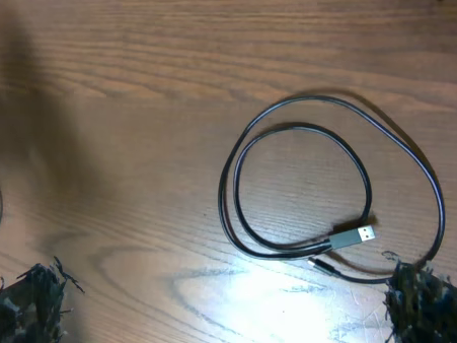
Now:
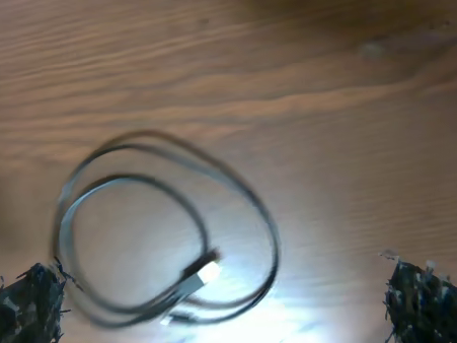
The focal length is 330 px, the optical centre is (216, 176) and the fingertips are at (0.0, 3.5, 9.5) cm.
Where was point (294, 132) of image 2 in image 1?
out of view
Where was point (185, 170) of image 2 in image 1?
[375, 136]
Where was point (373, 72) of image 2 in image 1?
out of view
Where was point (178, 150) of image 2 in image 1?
[373, 115]
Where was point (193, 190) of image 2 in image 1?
[371, 156]
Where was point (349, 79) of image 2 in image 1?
out of view
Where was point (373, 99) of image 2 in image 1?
out of view
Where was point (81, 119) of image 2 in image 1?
[285, 65]
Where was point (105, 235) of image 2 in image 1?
[273, 174]
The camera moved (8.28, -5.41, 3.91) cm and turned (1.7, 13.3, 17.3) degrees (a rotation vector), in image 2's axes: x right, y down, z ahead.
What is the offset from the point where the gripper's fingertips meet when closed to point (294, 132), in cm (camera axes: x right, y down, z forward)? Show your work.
In image 1: out of view, so can't triangulate
Depth: about 28.1 cm
Right of the camera = (x - centre x) * depth / focal length = (294 - 216) * 28.1 / 330 = 6.6 cm
Down from the camera = (y - centre y) * depth / focal length = (132 - 176) * 28.1 / 330 = -3.7 cm
From the fingertips = (right, down, depth) - fingertips = (6.6, -3.7, 28.1) - (0.0, 3.5, 9.5) = (6.6, -7.2, 18.6) cm
Between the fingers? no
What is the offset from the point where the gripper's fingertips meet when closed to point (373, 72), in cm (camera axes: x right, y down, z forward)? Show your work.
In image 1: out of view, so can't triangulate
Depth: about 26.8 cm
Right of the camera: about 12.9 cm
Down from the camera: about -8.5 cm
From the fingertips = (right, down, depth) - fingertips = (12.9, -8.5, 26.8) - (0.0, 3.5, 9.5) = (12.9, -12.0, 17.3) cm
Between the fingers? no
